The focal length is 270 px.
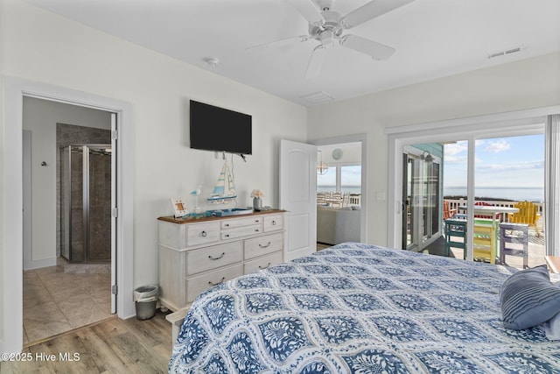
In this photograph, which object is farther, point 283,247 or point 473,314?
point 283,247

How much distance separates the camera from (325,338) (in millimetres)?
1005

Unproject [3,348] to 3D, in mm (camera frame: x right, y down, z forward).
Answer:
(-1990, 1157, 1947)

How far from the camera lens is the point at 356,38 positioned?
1.95 metres

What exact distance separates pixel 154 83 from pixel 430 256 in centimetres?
305

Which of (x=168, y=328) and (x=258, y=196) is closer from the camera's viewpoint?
(x=168, y=328)

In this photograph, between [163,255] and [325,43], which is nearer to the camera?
[325,43]

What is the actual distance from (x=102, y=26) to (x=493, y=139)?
4.22 meters

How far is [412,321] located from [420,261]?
104 cm

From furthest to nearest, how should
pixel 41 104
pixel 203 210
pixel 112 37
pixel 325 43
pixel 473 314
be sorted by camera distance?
pixel 41 104, pixel 203 210, pixel 112 37, pixel 325 43, pixel 473 314

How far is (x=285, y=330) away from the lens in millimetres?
1069

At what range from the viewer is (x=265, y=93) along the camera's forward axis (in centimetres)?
401

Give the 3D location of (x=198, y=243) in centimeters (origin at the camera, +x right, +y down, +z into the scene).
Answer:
(-79, 55, 263)

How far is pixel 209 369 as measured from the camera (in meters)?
1.22

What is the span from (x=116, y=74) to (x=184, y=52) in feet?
2.27

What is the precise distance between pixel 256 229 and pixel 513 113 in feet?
10.1

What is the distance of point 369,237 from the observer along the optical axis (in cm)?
398

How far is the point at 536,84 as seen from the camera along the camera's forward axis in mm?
2803

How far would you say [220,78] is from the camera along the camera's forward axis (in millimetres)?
3398

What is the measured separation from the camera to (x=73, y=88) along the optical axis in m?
2.27

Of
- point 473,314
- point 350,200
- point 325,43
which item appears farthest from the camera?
point 350,200

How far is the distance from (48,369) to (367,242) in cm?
360

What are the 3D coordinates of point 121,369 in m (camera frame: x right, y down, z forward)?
(-1.10, 1.26, 1.87)
